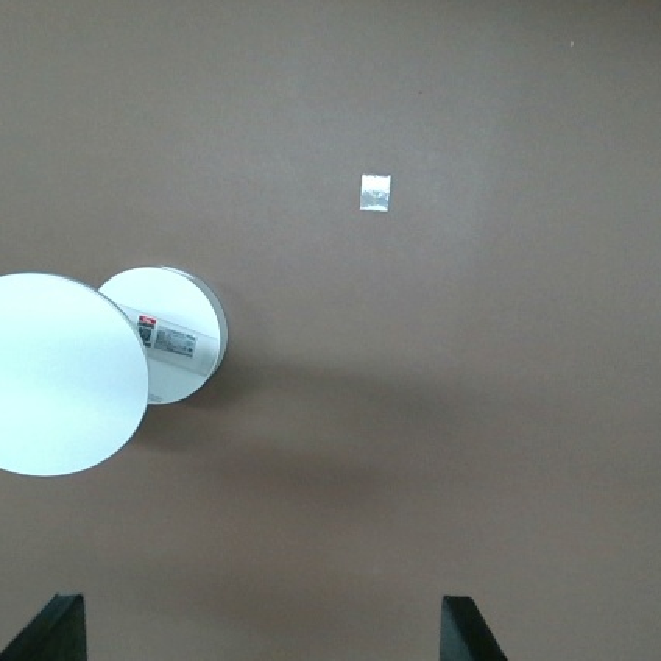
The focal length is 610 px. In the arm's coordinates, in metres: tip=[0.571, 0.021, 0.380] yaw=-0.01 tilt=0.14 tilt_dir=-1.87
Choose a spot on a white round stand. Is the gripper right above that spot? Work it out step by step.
White round stand: at (35, 373)
Spot straight below the gripper: (308, 353)
Gap right in the image ≈ -0.143 m
Gap up in the image ≈ 0.030 m (measured in the arm's xy plane; from this camera angle, the point appears below the landing spot)
Image right, in the arm's axes = (cos(yaw), sin(yaw)) = (cos(-0.01), sin(-0.01)) = (1.000, -0.010)
Image up, in the arm's axes = (-sin(yaw), cos(yaw)) = (0.010, 1.000)
Move = gap right × image right + gap up × image up = -0.143 × (1.000, -0.010) + 0.030 × (0.010, 1.000) = (-0.143, 0.031) m
New position = tip + move = (0.571, 0.021) + (-0.143, 0.031) = (0.428, 0.052) m
Length of the move = √((-0.143)² + 0.031²) = 0.146 m
Lined up (within 0.02 m)? 0.146 ≥ 0.02, so no
